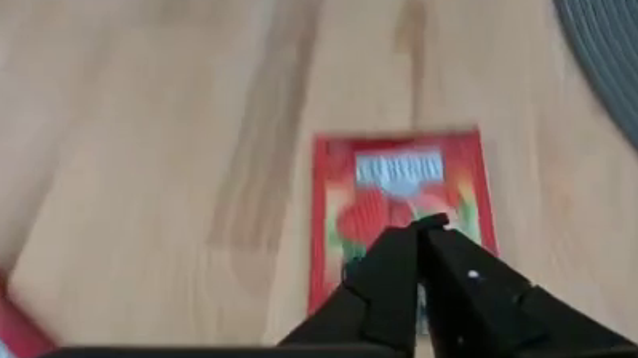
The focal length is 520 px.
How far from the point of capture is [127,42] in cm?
23.9

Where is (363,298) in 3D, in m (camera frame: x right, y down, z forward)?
(0.006, 0.016, 0.071)

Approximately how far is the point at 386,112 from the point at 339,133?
0.02m

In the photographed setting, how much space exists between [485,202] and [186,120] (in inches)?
4.84

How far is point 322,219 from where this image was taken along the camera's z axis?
0.611 ft

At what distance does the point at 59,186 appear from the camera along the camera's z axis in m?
0.21

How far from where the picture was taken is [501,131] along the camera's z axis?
0.653 ft

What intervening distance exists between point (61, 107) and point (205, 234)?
8.9 cm

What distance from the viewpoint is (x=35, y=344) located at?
181mm

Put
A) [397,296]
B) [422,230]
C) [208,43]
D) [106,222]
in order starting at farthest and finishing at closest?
[208,43]
[106,222]
[422,230]
[397,296]

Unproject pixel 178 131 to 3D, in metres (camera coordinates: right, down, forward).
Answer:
(-0.056, -0.019, 0.215)

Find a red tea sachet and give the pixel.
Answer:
[400,221]

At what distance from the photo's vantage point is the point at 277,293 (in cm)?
18.0

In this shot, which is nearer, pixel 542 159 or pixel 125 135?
pixel 542 159

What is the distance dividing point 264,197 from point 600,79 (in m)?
0.15

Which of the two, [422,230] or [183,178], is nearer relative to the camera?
[422,230]

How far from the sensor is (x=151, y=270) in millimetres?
190

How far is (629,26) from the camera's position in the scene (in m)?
0.21
